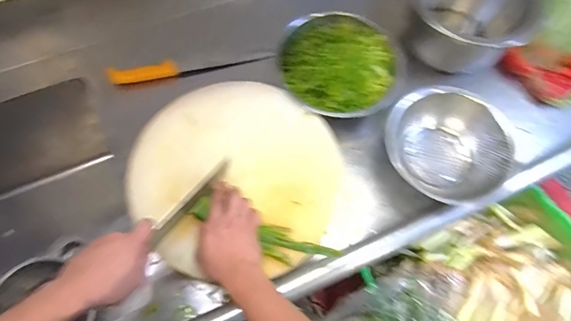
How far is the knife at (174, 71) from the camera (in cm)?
82.5
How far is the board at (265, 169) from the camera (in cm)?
64.2
